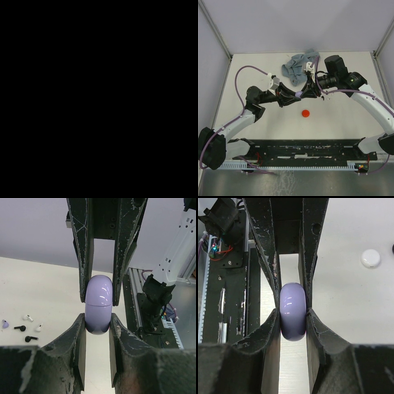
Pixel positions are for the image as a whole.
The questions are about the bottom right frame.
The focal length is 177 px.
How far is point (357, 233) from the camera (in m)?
0.495
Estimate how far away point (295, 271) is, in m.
0.486
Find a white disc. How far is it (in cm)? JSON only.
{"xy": [371, 257], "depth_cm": 45.4}
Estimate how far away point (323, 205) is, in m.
0.133
